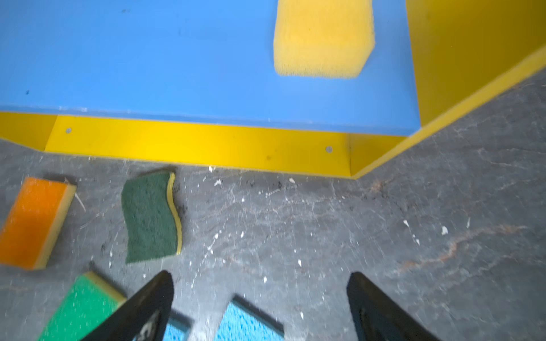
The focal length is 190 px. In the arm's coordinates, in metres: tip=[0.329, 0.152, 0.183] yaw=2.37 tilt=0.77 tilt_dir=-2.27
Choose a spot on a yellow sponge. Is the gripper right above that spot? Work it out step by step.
Yellow sponge: pixel (325, 40)
Going straight down, the gripper lands at: (272, 252)
Error right in the picture ≈ 0.042 m
Error up in the picture ≈ 0.144 m
Picture right, in the arm's axes = (cos(yaw), sin(yaw)) = (cos(2.37), sin(2.37)) = (-0.717, 0.697)
Picture up, in the arm's axes = (-sin(yaw), cos(yaw)) = (-0.697, -0.717)
Move = error right × picture right + error up × picture up = 0.042 × (-0.717, 0.697) + 0.144 × (-0.697, -0.717) = (-0.130, -0.074) m
Goal = tip + move = (0.329, 0.152) + (-0.130, -0.074) = (0.199, 0.078) m
Length of the move = √((-0.130)² + (-0.074)²) = 0.150 m
Lined up (within 0.02 m)? 0.150 ≥ 0.02, so no
